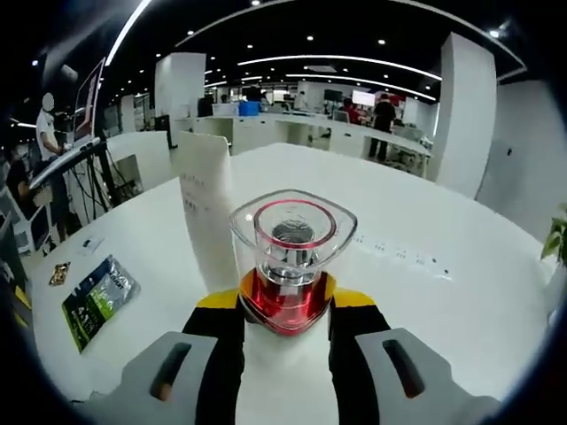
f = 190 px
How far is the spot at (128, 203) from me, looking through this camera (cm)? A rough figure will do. Close to 36 cm.
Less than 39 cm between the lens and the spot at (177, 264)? yes
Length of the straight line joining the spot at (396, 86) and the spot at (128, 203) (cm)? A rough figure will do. Around 645 cm, point to point.
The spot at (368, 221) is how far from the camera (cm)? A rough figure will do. It's about 36 cm away.
